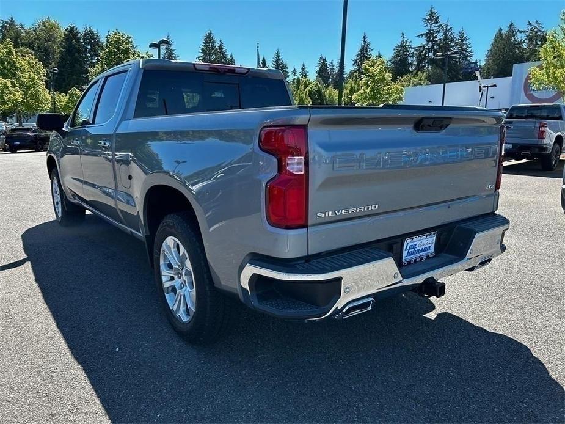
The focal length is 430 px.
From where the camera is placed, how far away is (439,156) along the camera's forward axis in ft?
8.98

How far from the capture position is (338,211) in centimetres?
230

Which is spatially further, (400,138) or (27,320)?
(27,320)

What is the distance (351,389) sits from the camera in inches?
100

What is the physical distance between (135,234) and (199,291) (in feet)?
4.31

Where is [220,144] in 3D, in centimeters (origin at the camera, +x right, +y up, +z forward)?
(-35, 38, 246)

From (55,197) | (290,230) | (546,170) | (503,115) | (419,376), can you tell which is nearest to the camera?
(290,230)

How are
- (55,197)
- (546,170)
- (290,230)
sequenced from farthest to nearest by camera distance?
(546,170) > (55,197) > (290,230)

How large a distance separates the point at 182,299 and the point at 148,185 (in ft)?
2.86

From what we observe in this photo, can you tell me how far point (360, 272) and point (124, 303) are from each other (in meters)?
2.34

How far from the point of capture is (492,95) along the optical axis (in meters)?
36.9

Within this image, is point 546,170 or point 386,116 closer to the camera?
point 386,116

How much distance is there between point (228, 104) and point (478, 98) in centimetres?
3854

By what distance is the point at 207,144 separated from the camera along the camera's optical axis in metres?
2.57

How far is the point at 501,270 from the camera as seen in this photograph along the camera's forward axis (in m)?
4.38

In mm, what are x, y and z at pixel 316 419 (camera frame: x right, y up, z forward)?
(178, -1097, 2293)

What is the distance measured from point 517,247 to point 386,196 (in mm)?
3492

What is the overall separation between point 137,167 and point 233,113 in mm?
1261

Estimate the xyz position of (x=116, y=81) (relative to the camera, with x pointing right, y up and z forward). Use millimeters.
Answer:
(-1660, 1308, 4348)

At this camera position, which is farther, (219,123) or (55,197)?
(55,197)

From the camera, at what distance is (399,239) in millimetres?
2645

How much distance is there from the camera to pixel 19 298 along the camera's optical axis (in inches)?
150

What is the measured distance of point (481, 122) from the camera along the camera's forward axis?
3047mm
